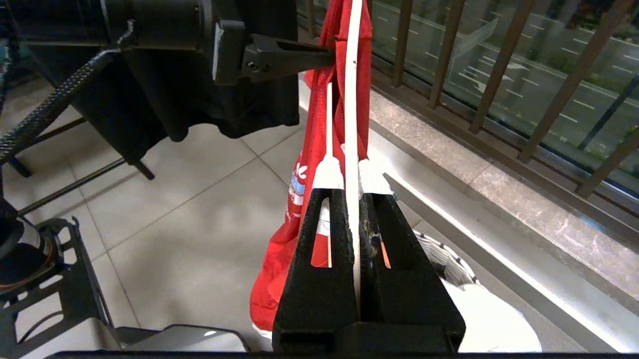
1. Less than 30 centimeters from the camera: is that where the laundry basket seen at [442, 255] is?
Nope.
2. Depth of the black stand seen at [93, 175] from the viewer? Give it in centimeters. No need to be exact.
Roughly 110 centimeters.
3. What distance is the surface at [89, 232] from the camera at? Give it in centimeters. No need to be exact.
The camera is 109 centimeters from the surface at [89, 232].
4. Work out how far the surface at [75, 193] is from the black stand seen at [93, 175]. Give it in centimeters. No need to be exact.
That's roughly 18 centimeters.
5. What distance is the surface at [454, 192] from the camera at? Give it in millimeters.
Estimated at 848 millimeters.
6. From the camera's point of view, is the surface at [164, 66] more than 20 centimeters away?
Yep.
